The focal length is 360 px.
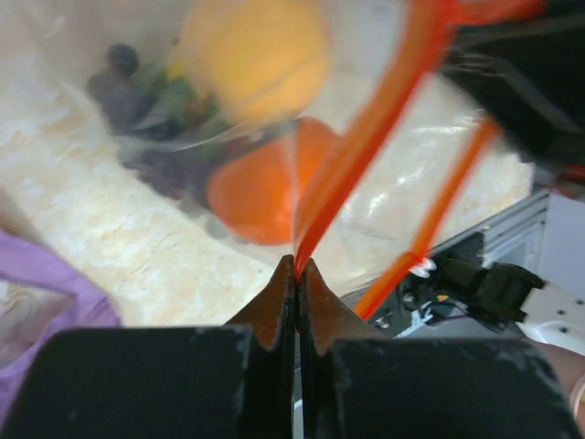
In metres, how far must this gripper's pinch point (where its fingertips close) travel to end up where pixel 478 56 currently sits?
0.124

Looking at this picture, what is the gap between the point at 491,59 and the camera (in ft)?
0.513

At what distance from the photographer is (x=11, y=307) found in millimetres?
271

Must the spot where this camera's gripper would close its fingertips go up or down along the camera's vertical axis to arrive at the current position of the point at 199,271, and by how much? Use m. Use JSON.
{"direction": "down", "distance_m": 0.031}

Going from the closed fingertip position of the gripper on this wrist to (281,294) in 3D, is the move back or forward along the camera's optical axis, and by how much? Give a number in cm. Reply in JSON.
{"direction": "back", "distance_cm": 4.6}

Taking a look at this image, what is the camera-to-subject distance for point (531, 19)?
0.136 metres

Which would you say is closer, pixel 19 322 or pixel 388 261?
pixel 19 322

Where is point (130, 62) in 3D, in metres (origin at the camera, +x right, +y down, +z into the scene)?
(-0.129, -0.121, 0.272)

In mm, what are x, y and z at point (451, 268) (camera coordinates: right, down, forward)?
(229, 72, 529)

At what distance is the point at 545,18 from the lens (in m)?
0.133

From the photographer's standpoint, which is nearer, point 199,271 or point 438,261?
point 199,271

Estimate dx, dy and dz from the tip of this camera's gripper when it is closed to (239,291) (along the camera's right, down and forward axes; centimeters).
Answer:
(-6.4, 5.7, 23.5)

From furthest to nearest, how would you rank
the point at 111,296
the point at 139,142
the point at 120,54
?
1. the point at 111,296
2. the point at 139,142
3. the point at 120,54

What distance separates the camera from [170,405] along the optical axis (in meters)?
0.030

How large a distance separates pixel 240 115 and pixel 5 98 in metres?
0.171

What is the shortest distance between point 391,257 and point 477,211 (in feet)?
0.635

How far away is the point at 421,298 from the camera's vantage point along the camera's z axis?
547 mm

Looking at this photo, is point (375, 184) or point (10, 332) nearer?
point (10, 332)

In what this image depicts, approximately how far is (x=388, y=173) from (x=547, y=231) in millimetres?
479

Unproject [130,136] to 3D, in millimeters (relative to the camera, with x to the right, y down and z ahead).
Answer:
(-135, -68, 288)

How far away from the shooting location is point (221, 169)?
1.032 ft

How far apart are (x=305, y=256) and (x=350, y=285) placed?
35.0cm

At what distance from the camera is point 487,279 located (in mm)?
473

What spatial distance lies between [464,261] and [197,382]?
22.36 inches

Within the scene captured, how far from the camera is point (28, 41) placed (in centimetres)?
23.9

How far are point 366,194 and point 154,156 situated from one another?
0.825 ft

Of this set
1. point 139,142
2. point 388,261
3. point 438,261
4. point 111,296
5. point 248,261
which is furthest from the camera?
point 438,261
